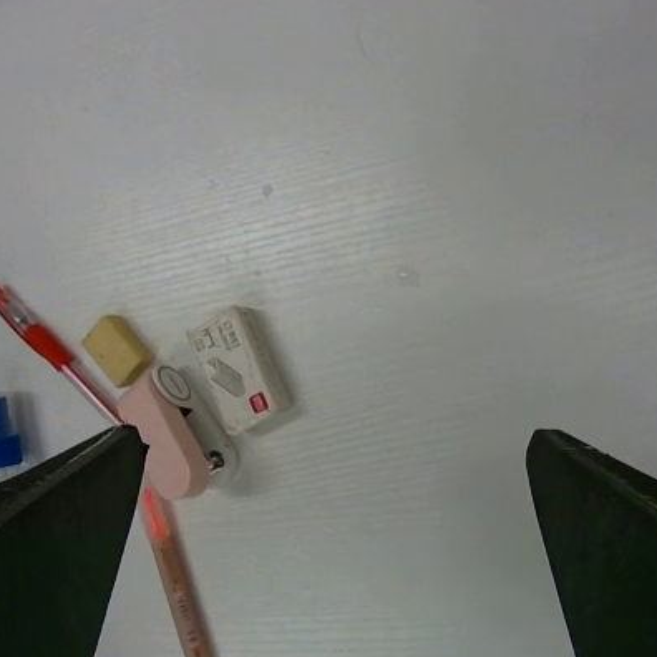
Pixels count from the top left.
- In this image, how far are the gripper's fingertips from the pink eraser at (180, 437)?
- Approximately 16.9 centimeters
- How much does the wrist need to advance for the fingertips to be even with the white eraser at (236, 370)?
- Approximately 11.2 centimeters
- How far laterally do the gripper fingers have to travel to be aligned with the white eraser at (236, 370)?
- Left by 4.5 centimeters
